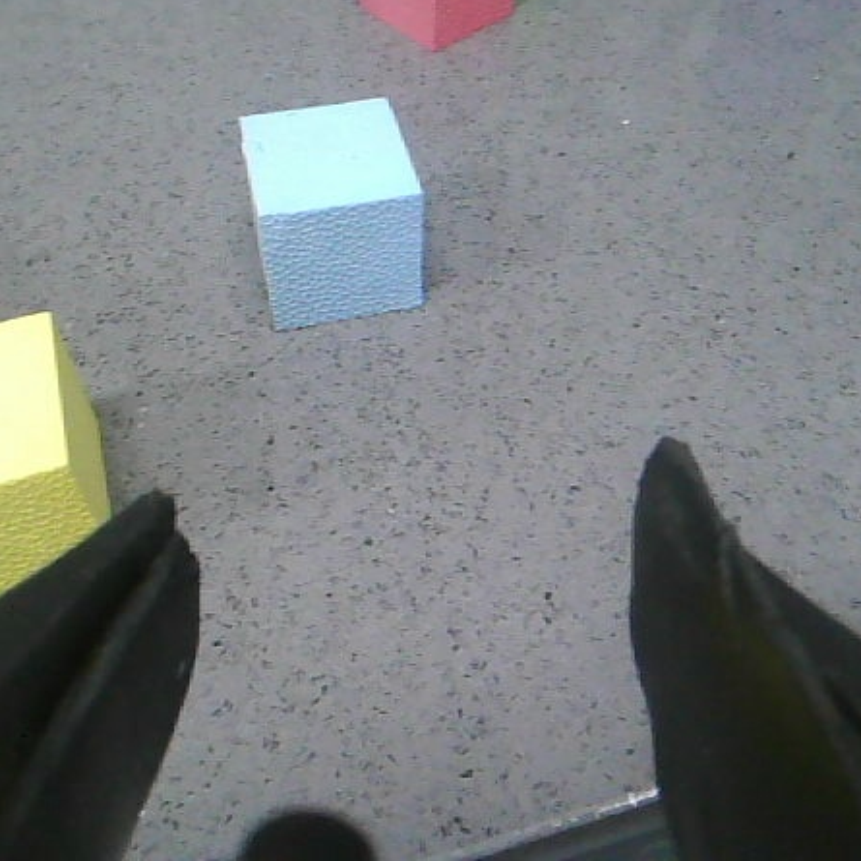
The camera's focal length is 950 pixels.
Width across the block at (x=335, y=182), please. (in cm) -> 6.0 centimetres.
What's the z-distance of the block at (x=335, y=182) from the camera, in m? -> 0.343 metres.
